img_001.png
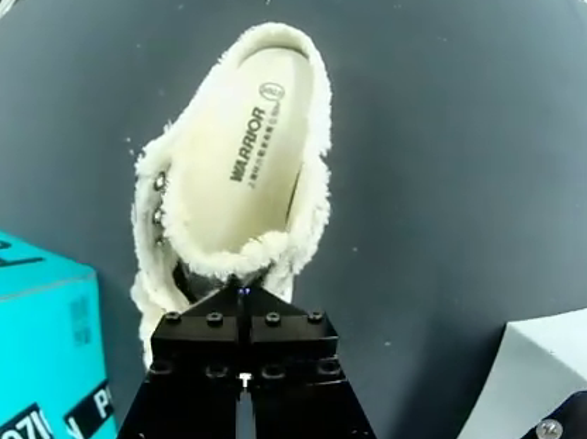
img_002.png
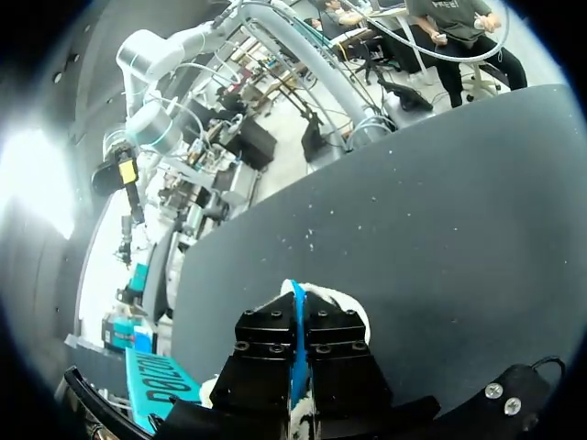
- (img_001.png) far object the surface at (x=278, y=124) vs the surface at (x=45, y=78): surface at (x=45, y=78)
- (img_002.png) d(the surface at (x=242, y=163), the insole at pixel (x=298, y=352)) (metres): 2.151
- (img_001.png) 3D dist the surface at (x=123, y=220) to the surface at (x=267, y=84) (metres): 0.170
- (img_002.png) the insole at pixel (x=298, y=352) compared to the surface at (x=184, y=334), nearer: insole at pixel (x=298, y=352)
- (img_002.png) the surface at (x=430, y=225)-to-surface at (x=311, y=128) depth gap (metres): 0.820
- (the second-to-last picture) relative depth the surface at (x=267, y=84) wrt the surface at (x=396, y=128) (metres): -0.046
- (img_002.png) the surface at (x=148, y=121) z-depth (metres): 0.335
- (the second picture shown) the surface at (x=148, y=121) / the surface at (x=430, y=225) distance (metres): 0.606
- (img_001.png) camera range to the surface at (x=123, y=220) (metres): 0.228
